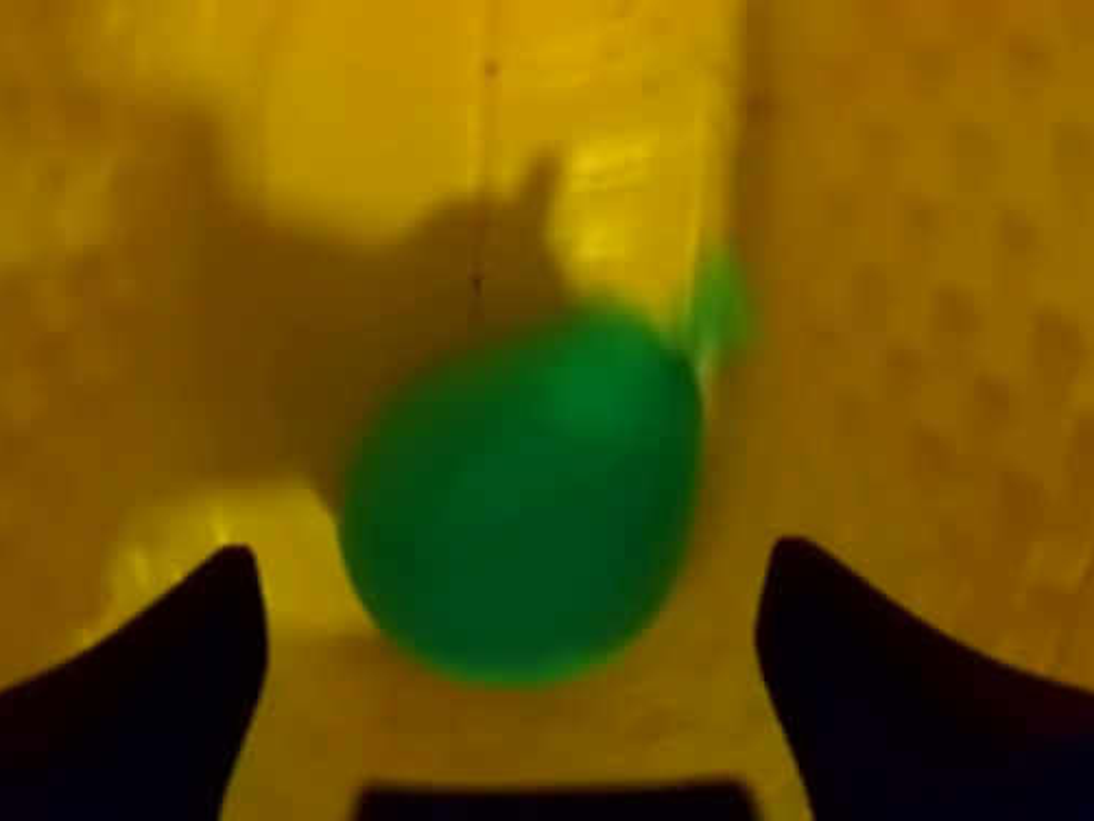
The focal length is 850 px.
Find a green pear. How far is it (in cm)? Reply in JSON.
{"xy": [522, 498], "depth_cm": 18.3}
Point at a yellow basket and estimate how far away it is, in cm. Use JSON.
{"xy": [31, 328], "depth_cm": 12.0}
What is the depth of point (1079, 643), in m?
0.11
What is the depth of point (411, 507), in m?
0.18
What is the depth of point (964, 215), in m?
0.13
